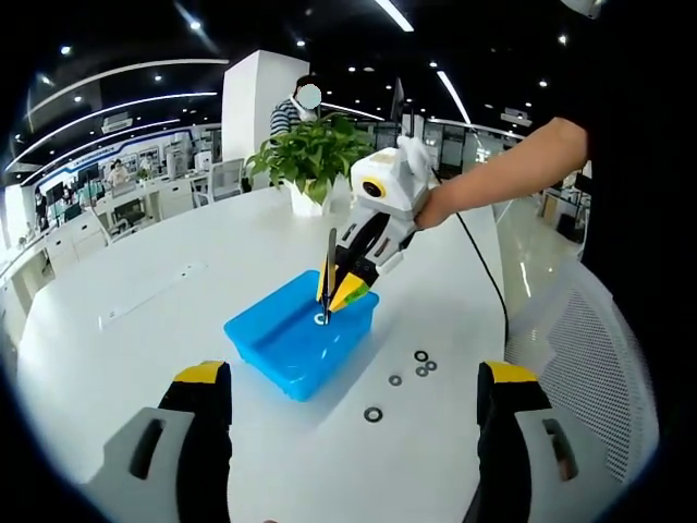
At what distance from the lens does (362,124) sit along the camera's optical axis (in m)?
5.171

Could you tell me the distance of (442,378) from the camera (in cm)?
23.7

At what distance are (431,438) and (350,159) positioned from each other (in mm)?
647

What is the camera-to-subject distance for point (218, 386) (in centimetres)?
7.5

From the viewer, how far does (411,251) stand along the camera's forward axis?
0.541 meters

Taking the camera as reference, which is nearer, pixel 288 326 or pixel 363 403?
pixel 363 403

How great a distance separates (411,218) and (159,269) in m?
0.557

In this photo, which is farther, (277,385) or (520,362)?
(520,362)

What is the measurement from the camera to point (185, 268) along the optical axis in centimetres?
42.3

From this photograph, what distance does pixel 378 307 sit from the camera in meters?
0.356

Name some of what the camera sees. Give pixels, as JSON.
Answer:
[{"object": "small ring", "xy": [321, 318]}]

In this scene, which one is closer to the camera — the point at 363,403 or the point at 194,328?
the point at 363,403

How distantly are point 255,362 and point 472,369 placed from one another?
10.30 inches

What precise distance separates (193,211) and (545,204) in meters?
6.218

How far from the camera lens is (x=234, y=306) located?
0.335 m

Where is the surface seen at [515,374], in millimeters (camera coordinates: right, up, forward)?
(72, -50, 74)

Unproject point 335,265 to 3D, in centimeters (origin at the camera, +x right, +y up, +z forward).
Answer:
(-1.9, -0.4, 25.9)

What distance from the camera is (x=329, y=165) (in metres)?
0.636
